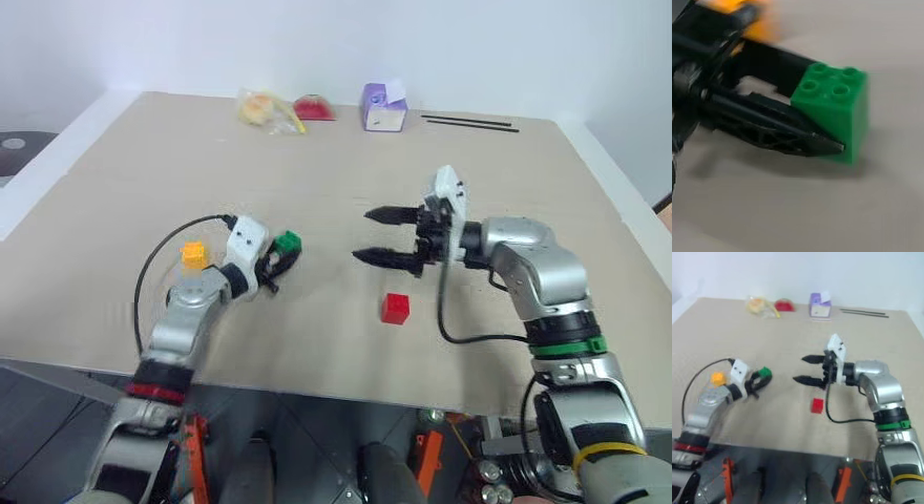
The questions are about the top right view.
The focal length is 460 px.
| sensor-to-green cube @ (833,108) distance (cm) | 23 |
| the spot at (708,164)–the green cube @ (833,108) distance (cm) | 8 |
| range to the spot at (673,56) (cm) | 23 |
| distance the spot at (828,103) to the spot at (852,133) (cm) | 2 |
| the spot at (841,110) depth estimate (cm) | 23 |
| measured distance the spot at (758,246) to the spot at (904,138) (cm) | 10 |
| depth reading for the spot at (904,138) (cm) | 26 |
